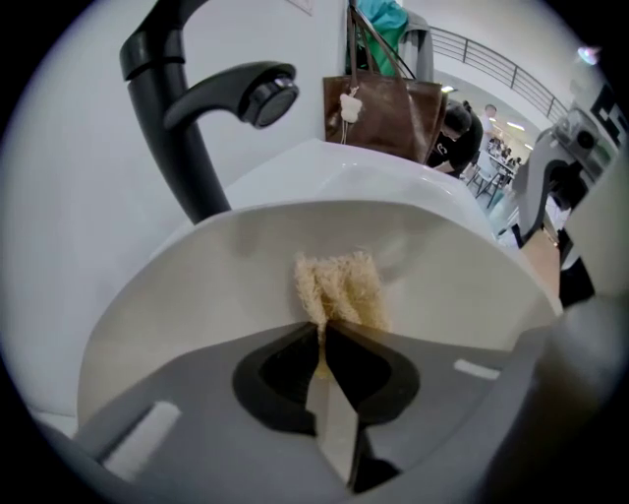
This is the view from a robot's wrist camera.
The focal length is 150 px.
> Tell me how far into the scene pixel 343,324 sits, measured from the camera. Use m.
I'd say 0.097 m.
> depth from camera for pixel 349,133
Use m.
About 0.372 m.
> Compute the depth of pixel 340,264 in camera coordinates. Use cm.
Around 11.1 cm.
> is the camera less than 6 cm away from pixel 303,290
no
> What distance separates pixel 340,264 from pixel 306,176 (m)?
Approximately 0.175 m.
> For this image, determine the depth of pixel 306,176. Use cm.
22.3 cm.
